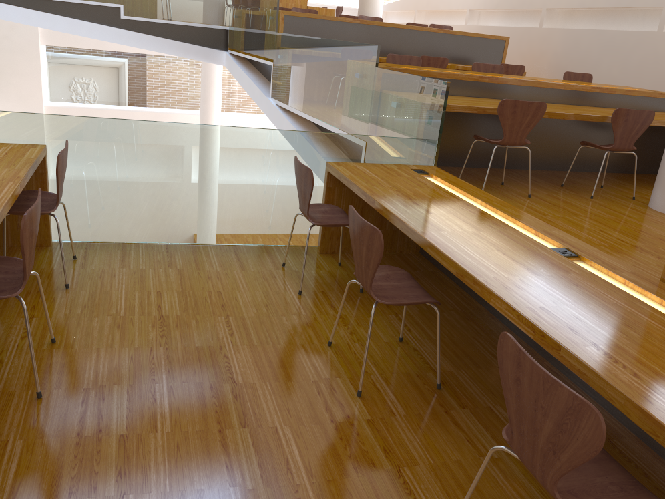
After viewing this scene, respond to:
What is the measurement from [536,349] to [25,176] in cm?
257

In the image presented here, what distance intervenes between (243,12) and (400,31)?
7.89ft

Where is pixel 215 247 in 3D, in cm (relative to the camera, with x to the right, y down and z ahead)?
(-75, -1, 380)

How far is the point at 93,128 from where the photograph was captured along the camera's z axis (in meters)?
3.43

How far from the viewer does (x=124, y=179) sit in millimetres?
3567

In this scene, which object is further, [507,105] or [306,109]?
[306,109]

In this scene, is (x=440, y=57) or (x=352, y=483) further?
(x=440, y=57)

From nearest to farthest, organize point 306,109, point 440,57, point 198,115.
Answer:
point 306,109 < point 440,57 < point 198,115

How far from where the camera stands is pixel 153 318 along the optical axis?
9.28 feet

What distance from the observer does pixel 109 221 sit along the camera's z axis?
364 centimetres

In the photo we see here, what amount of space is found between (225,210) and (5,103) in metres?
11.2

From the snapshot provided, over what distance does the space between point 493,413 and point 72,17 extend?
29.4 feet

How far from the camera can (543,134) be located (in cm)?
537

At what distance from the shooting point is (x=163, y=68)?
44.7 feet

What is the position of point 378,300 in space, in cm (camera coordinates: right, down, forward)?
(18, 20, 233)

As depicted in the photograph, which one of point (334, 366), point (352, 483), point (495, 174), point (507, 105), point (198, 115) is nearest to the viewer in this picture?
point (352, 483)

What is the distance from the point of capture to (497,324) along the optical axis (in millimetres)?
3151

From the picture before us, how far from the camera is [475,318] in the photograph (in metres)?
3.19

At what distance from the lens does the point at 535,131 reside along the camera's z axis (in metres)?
5.33

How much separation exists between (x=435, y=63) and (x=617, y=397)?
245 inches

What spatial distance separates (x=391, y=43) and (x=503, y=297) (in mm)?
6313

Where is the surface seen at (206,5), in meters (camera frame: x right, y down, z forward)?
(-1.94, -3.76, 9.12)

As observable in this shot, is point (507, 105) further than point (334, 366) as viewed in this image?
Yes
